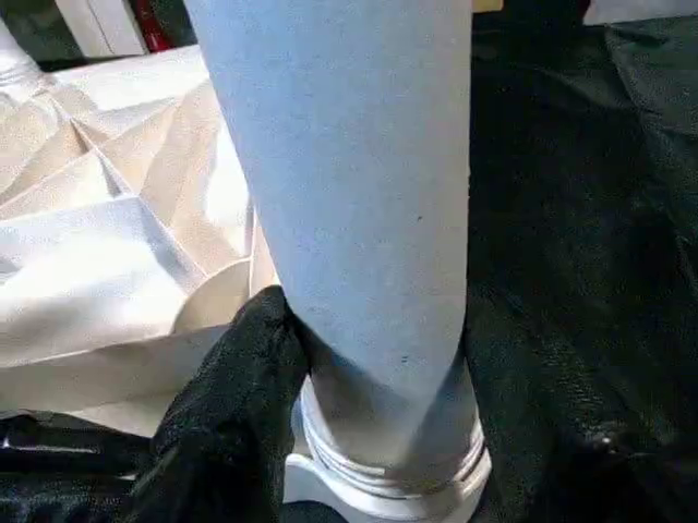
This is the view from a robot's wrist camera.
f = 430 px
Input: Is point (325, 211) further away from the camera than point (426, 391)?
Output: Nope
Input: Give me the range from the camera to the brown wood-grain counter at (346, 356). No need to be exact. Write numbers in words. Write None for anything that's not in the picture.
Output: None
